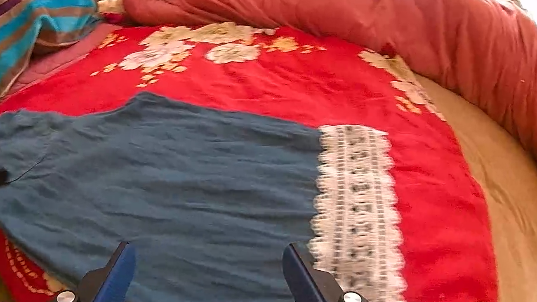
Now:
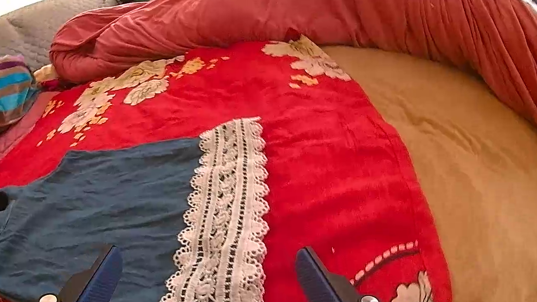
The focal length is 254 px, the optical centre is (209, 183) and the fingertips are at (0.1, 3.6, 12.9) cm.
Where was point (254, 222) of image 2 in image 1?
[392, 253]
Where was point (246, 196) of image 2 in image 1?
[384, 219]
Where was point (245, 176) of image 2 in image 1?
[379, 196]
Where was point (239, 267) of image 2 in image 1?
out of view
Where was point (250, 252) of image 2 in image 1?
[394, 287]
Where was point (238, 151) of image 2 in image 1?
[368, 163]
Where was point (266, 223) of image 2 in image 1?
[403, 256]
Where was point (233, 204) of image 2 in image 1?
[372, 226]
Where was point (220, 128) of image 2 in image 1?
[344, 128]
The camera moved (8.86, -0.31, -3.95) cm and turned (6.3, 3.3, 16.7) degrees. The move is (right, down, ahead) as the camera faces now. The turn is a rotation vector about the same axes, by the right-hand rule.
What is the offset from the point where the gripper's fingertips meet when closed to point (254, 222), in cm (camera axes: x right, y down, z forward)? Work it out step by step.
In image 1: (392, 253)
Lens distortion: too large to triangulate
Depth by eye ≈ 17.0 cm
Right of the camera = (x - centre x) × depth / focal length = (254 - 209) × 17.0 / 254 = 3.0 cm
Down from the camera = (y - centre y) × depth / focal length = (222 - 183) × 17.0 / 254 = 2.6 cm
From the fingertips = (right, down, depth) - fingertips = (3.0, 2.6, 17.0) - (0.1, 3.6, 12.9) = (2.9, -1.0, 4.1) cm
Is that point where the fingertips would close? no
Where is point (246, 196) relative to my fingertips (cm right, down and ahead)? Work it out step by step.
In image 1: (384, 219)
Lens distortion: too large to triangulate
Depth by eye ≈ 19.1 cm
Right of the camera = (x - centre x) × depth / focal length = (246 - 209) × 19.1 / 254 = 2.8 cm
Down from the camera = (y - centre y) × depth / focal length = (196 - 183) × 19.1 / 254 = 1.0 cm
From the fingertips = (right, down, depth) - fingertips = (2.8, 1.0, 19.1) - (0.1, 3.6, 12.9) = (2.7, -2.6, 6.2) cm
Is that point where the fingertips would close? no
